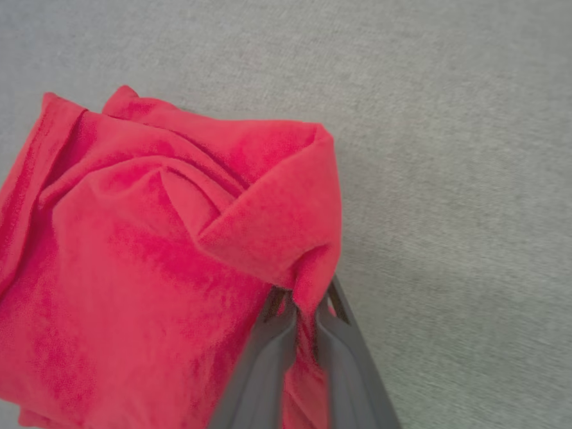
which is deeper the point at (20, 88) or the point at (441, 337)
point at (20, 88)
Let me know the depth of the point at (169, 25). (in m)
0.233
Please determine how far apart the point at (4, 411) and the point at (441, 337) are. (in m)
0.260
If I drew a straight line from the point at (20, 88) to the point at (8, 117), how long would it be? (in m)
0.026
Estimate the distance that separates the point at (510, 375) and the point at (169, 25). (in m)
0.301
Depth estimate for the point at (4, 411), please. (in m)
0.189
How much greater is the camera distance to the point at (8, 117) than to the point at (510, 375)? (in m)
0.105
